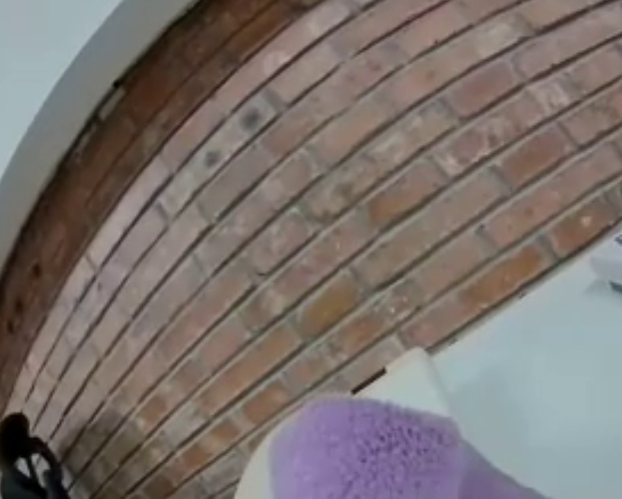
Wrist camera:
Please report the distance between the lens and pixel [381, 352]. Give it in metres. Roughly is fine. I'd estimate 0.49 m.
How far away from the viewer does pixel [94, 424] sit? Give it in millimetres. About 659 mm.
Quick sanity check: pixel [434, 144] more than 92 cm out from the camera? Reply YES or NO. NO.
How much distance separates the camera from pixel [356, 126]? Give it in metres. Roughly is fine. It's 0.51 m away.
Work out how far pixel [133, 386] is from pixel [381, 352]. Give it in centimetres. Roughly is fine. Estimated: 49 cm.
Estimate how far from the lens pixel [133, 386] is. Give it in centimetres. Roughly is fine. Around 62 cm.
